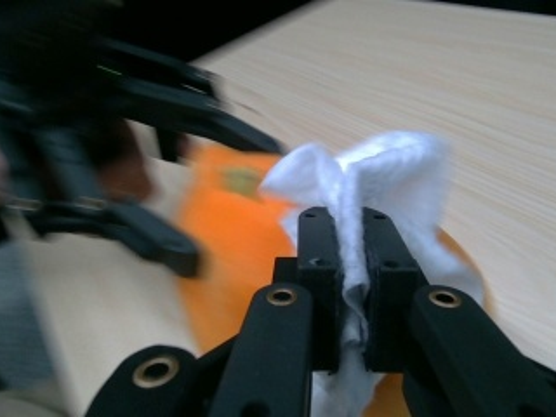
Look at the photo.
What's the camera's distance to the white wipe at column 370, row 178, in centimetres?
9.5

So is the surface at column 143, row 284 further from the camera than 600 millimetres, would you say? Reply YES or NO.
NO

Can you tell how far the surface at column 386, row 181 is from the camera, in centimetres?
9.7

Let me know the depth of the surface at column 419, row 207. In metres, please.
0.111

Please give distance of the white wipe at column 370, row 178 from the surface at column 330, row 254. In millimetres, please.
27

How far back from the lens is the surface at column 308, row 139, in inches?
14.3

